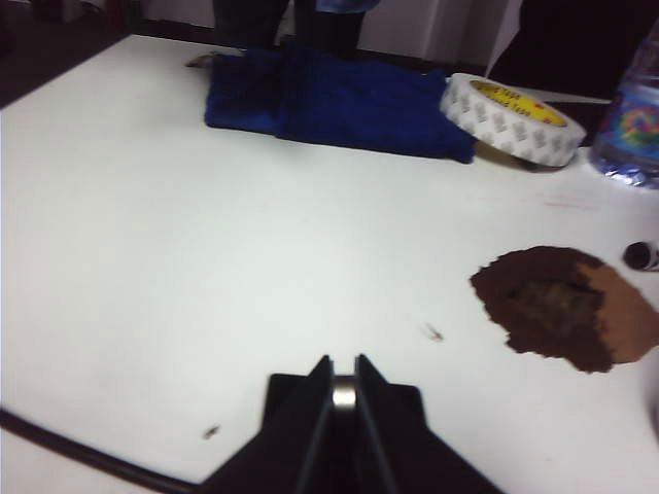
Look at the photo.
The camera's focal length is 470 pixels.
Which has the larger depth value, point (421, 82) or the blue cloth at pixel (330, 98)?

point (421, 82)

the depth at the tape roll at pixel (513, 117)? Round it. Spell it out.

thirty-four centimetres

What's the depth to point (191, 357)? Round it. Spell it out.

nineteen centimetres

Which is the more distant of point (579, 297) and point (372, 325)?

point (579, 297)

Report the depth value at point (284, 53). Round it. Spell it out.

forty-six centimetres

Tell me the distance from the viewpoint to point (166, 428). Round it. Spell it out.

sixteen centimetres

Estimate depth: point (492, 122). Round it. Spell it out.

thirty-five centimetres

